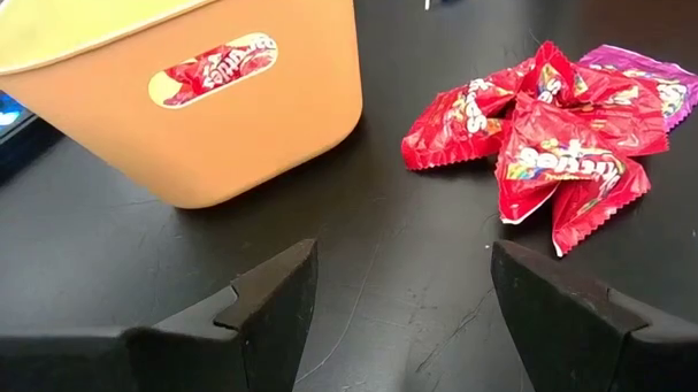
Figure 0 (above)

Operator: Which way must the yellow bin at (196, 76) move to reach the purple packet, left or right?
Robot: Right
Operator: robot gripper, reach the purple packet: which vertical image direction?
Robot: Up
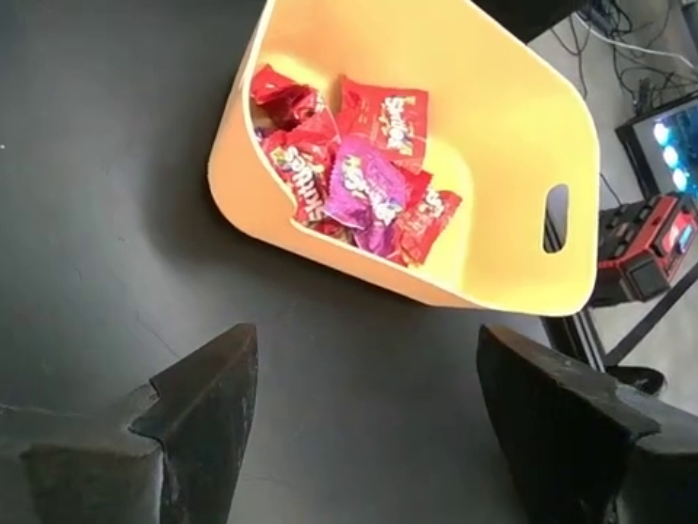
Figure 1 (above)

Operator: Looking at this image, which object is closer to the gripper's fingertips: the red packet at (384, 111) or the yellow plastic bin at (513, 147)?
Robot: The red packet
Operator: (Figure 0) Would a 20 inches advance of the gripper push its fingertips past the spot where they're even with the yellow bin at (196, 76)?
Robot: Yes
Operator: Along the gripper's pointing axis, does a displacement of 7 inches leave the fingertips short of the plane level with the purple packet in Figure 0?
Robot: No
